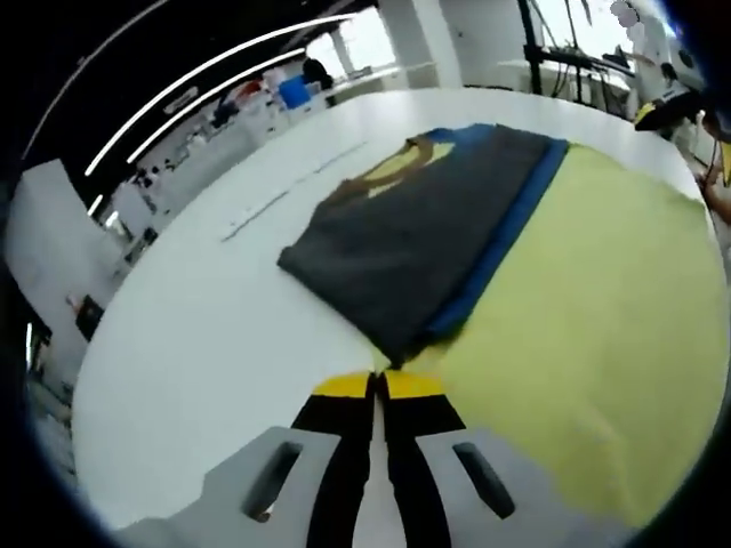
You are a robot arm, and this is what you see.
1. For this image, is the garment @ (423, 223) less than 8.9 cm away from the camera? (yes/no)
no
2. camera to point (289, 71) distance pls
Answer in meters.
3.930
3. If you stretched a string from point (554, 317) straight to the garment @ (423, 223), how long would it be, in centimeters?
11.9
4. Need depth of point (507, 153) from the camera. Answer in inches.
8.4
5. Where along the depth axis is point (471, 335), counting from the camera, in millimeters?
126
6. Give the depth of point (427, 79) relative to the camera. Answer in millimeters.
2843
